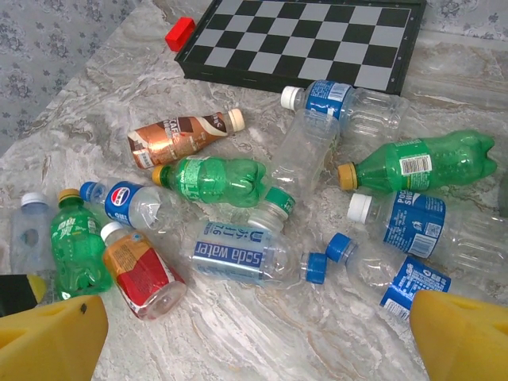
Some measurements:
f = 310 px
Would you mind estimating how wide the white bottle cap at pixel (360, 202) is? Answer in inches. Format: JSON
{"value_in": 0.8}
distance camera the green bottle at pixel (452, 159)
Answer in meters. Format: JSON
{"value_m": 0.321}
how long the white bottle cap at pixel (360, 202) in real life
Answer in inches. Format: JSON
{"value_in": 1.2}
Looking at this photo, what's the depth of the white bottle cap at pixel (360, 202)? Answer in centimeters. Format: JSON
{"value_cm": 33.2}
